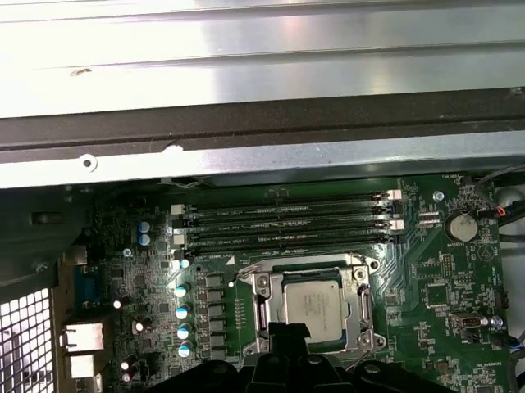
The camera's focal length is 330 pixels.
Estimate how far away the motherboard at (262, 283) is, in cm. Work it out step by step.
Real span ~ 30.5 cm
Opposite edges: (77, 283), (502, 283)
Apparent span = 502 - 77 = 425 px
Distance from the camera = focal length * real span / apparent span = 330 * 30.5 / 425 = 23.7 cm
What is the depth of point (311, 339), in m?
0.223
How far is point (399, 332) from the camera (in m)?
0.234
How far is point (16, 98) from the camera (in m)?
0.259
